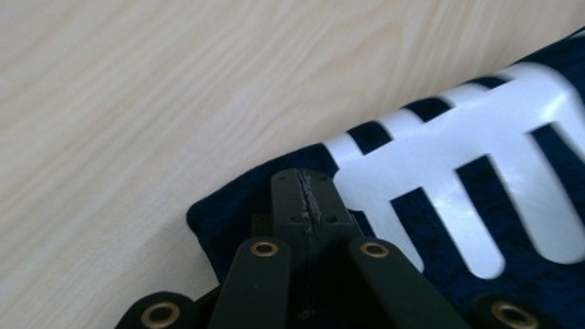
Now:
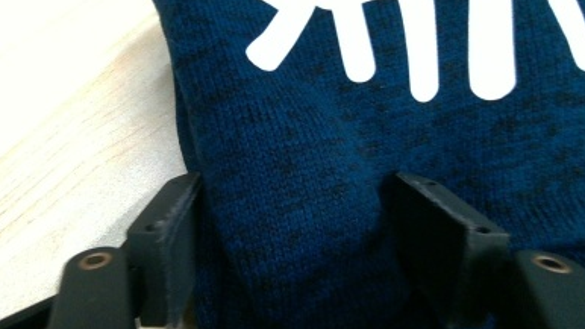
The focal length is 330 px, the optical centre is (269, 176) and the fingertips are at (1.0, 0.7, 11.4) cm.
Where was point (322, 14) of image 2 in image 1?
[317, 150]
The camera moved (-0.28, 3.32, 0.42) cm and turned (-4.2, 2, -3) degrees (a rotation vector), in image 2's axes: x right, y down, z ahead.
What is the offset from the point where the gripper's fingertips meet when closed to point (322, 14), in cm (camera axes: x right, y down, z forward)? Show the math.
In image 1: (317, 150)
Lens distortion: small
Corrected for the turn = (317, 150) rotated by (4.2, -2, 3) degrees = (308, 128)
Parallax in y = 128 - 14 = 114 px
Pixels from centre = 128 - 176 = -48 px
Depth = (focal length * move down - pixels from centre * move ahead) / parallax = (330 * 3.32 - (-48) * 0.42) / 114 = (1095.6 - (-20.16)) / 114 = 1115.76 / 114 = 9.8 cm
Right of the camera = (x - centre x) * depth / focal length = (322 - 269) * 9.8 / 330 = 1.6 cm
Down from the camera = (y - centre y) * depth / focal length = (14 - 176) * 9.8 / 330 = -4.8 cm
From the fingertips = (right, down, depth) - fingertips = (1.6, -4.8, 9.8) - (1.0, 0.7, 11.4) = (0.6, -5.5, -1.6) cm
Between the fingers? no
